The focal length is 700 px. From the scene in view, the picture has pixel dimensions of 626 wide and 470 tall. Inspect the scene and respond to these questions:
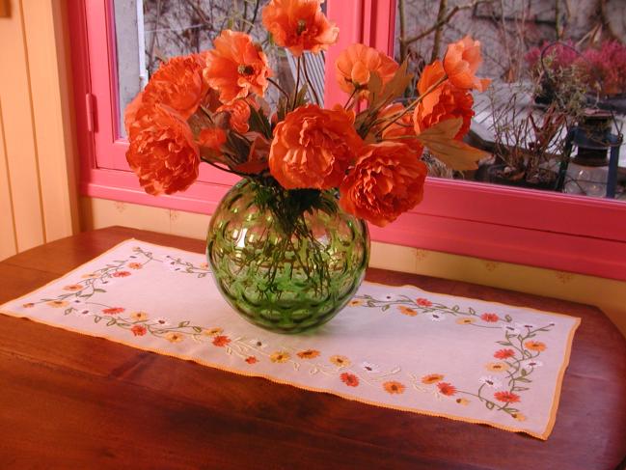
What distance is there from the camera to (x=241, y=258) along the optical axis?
111 cm

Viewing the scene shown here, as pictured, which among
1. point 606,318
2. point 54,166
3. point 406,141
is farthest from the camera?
point 54,166

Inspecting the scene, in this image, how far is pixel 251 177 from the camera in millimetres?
1052

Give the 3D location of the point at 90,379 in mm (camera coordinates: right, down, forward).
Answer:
(-325, 211, 1023)

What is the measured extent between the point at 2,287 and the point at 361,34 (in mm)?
862

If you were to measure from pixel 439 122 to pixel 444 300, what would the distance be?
46cm

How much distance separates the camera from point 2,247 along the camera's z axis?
1952mm

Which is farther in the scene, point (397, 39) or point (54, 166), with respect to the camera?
point (54, 166)

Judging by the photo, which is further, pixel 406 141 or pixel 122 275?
pixel 122 275

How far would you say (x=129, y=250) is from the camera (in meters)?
1.53

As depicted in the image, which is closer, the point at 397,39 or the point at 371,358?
the point at 371,358

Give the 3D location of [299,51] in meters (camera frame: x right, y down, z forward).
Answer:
(-0.02, -0.25, 0.95)

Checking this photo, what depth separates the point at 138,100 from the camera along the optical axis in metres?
1.01

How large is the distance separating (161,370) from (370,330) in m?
0.36

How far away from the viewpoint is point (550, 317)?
127cm

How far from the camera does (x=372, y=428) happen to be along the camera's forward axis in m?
0.93

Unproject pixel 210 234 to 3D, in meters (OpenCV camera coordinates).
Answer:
(-0.17, 0.00, 1.15)

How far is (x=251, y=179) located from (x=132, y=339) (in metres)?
0.33

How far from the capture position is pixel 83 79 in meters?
1.73

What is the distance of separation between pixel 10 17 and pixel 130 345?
3.35 feet

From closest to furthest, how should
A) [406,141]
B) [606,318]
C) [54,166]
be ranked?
[406,141]
[606,318]
[54,166]

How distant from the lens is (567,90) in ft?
4.45

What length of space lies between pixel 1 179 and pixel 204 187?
62 cm
